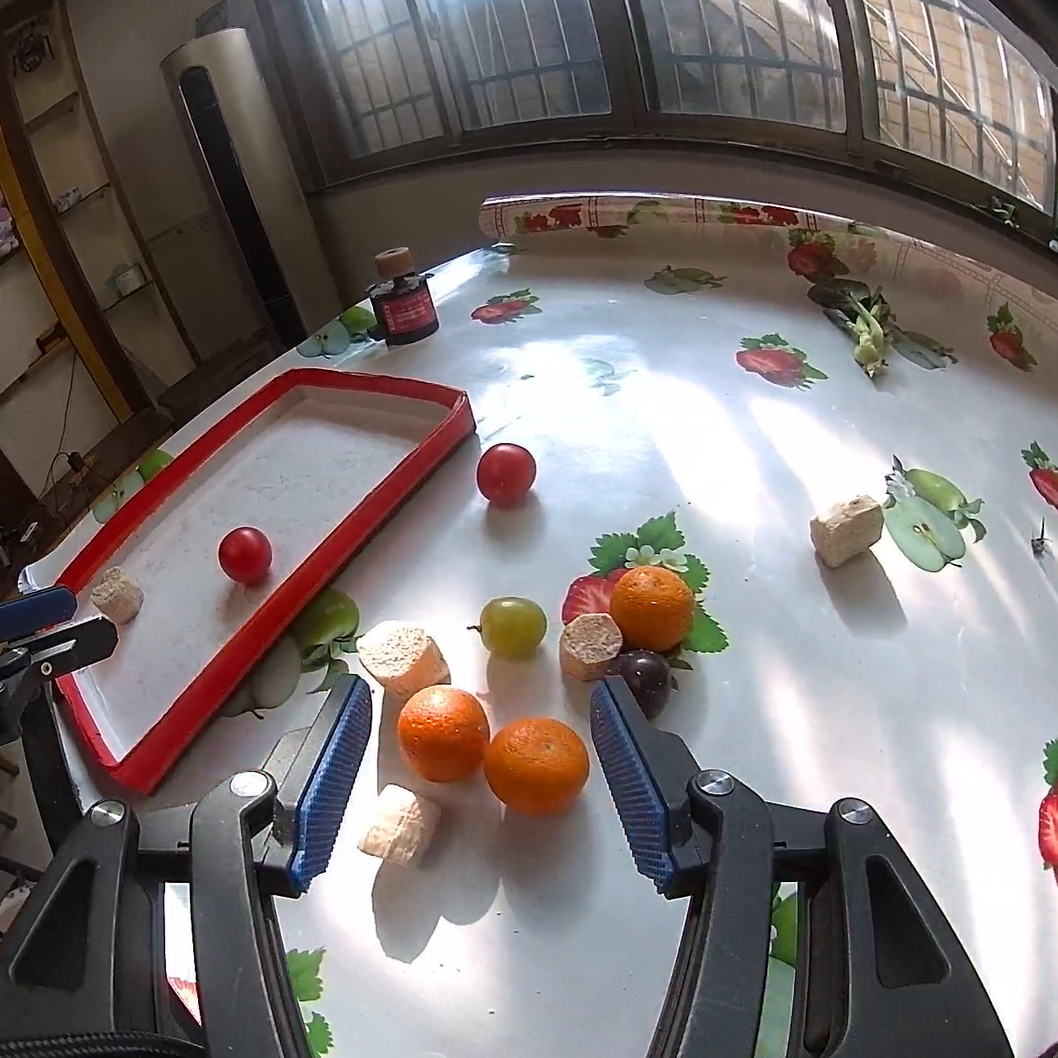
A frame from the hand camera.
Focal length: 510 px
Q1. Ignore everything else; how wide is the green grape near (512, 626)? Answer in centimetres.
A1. 2.7 centimetres

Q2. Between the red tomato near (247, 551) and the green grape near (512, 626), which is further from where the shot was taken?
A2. The red tomato

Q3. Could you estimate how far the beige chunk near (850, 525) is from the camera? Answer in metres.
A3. 0.189 metres

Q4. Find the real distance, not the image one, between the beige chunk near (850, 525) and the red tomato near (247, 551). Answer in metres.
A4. 0.310 metres

